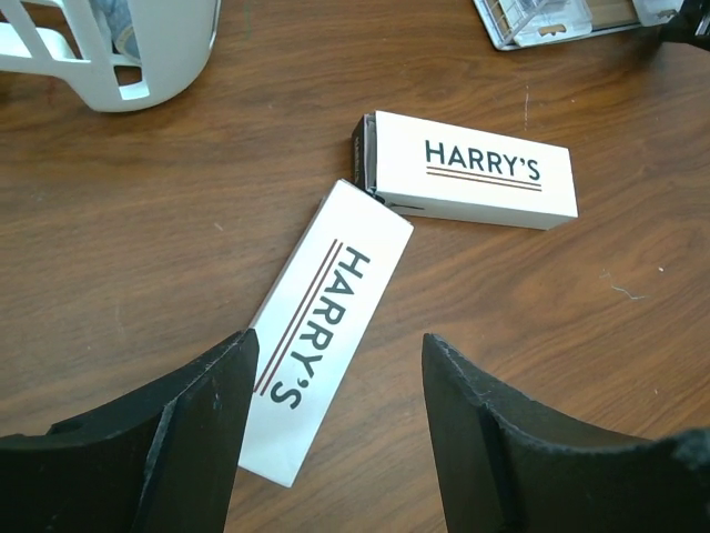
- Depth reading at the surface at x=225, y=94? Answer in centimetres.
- approx. 28.1 cm
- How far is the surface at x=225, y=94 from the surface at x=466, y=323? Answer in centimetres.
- approx. 22.6 cm
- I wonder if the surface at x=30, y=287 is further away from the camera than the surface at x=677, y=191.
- no
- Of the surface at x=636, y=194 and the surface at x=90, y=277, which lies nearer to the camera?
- the surface at x=90, y=277
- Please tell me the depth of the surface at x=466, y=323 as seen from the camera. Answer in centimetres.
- approx. 31.1 cm
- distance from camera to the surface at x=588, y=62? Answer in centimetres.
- approx. 41.6 cm
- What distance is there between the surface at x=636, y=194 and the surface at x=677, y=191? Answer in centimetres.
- approx. 6.0 cm
